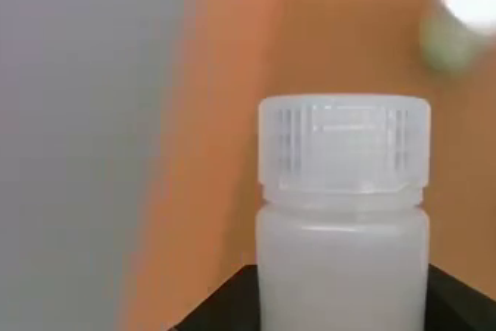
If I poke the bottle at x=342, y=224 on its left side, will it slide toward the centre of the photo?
no
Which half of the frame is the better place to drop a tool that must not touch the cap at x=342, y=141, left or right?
left
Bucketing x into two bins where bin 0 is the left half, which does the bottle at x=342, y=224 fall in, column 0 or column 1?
column 1
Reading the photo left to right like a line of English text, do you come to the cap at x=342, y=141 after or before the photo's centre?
after
